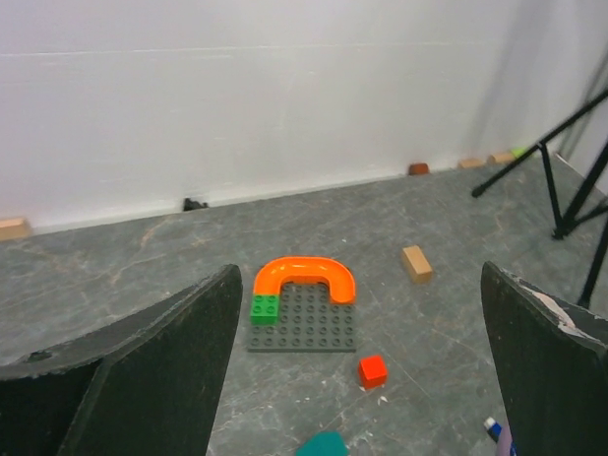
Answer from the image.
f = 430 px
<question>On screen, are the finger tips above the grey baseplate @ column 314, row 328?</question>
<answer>yes</answer>
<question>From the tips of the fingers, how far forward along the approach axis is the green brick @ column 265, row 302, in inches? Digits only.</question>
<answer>6.7</answer>
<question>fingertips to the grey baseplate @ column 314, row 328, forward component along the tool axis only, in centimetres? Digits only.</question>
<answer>14.9</answer>
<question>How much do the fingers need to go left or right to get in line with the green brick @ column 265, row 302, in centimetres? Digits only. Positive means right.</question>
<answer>-11.9</answer>
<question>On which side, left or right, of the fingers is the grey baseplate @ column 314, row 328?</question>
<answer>left</answer>
